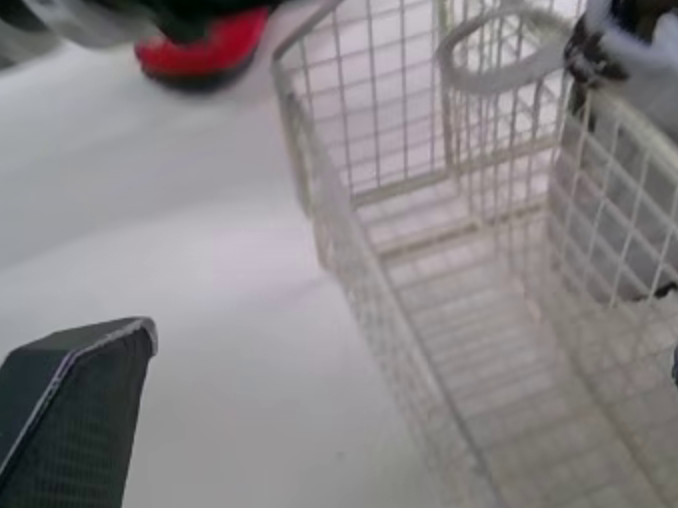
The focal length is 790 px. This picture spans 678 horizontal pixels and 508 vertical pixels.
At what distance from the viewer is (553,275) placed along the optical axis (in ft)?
1.031

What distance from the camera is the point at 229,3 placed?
188 millimetres

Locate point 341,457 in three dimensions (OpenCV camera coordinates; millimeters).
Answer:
(1, 73, 278)

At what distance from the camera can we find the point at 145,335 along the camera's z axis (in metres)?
0.101

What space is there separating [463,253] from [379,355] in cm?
6.3

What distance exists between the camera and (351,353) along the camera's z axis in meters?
0.310

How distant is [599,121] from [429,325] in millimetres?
128

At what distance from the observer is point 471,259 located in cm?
33.2

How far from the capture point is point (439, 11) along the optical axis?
0.990 ft

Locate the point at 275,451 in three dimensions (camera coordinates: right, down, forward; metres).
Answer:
(-0.023, 0.073, 0.284)

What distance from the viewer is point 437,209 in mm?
355

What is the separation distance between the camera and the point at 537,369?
287mm

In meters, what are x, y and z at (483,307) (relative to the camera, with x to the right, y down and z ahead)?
(0.058, 0.022, 0.313)

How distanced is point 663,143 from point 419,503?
0.478 feet

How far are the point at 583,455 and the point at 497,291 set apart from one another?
8.1 centimetres

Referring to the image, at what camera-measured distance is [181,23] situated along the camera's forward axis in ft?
0.642

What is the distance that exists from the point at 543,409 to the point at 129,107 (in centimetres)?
30.3

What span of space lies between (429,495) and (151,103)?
296 mm
